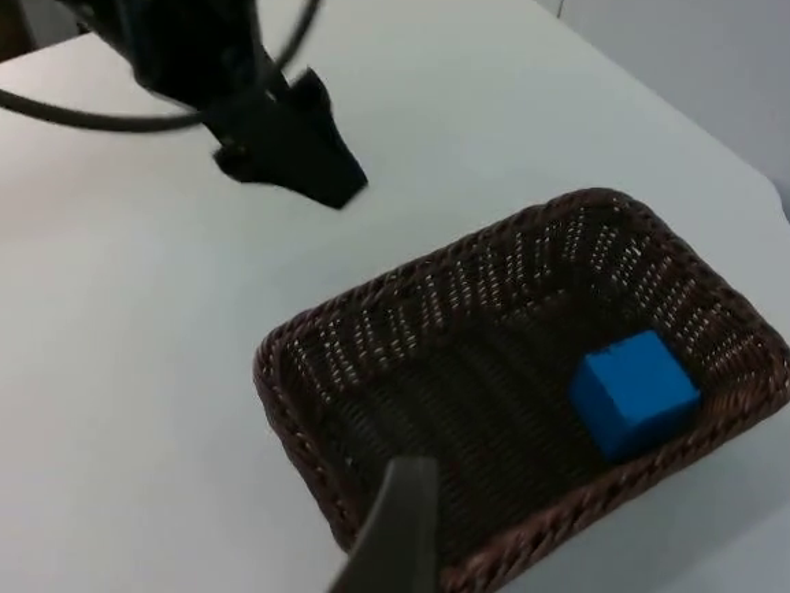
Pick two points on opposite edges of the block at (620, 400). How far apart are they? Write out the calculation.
Actual size: about 6.8 cm
Opposite edges: (585, 421), (681, 366)
Apparent size = sqrt((681 - 585)^2 + (421 - 366)^2) = 111 px
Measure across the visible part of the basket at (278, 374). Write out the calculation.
Actual size: about 19.3 cm
Opposite edges: (438, 250), (607, 514)
Apparent size = sqrt((607 - 438)^2 + (514 - 250)^2) = 313 px
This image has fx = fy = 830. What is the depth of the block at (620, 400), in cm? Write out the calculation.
Depth = focal length * actual size / apparent size = 830 * 6.8 / 111 = 50.8 cm
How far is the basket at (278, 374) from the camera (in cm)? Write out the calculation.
Depth = focal length * actual size / apparent size = 830 * 19.3 / 313 = 51.2 cm
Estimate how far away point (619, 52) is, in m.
0.78
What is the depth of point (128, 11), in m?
0.32
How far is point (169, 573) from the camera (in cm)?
48.2
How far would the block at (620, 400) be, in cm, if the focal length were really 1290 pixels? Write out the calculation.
Depth = focal length * actual size / apparent size = 1290 * 6.8 / 111 = 79.0 cm
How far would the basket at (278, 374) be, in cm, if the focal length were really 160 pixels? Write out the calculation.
Depth = focal length * actual size / apparent size = 160 * 19.3 / 313 = 9.9 cm
